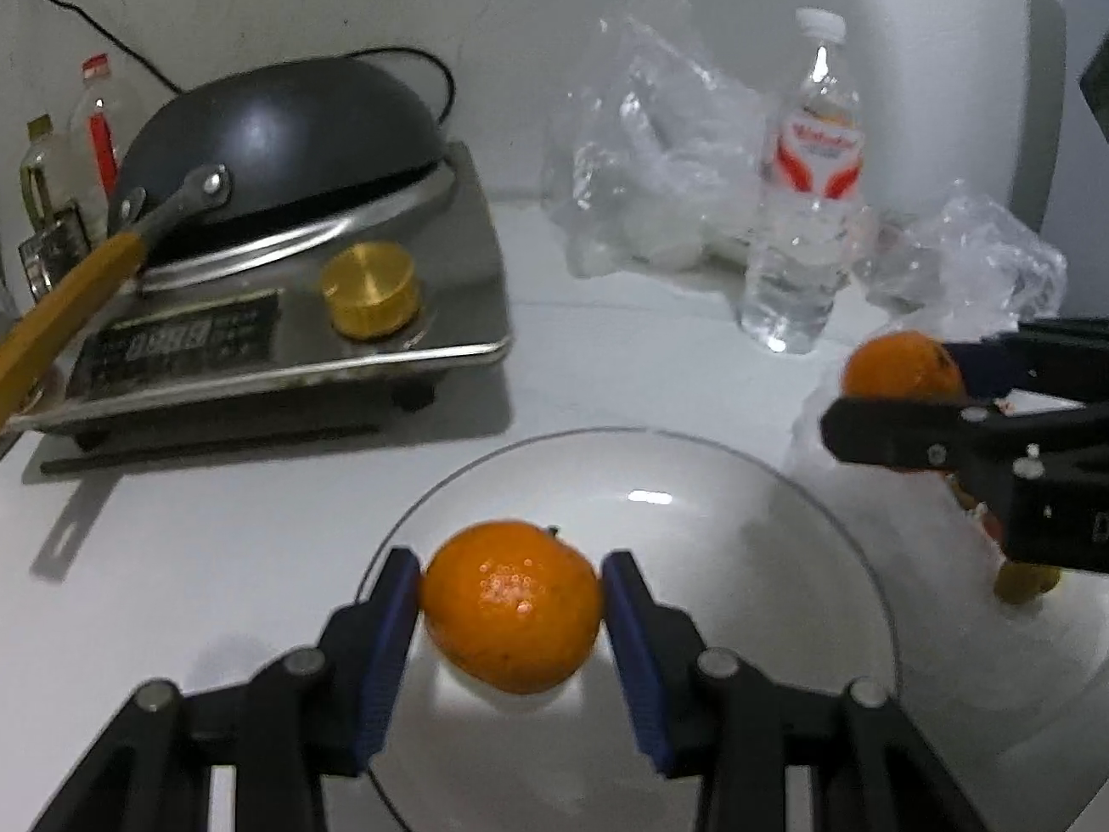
Edge to edge, the orange at (512,604) spans 4.1 cm.
Comparing how far the orange at (512,604) and the white plate are from the camera, the farther is the white plate.
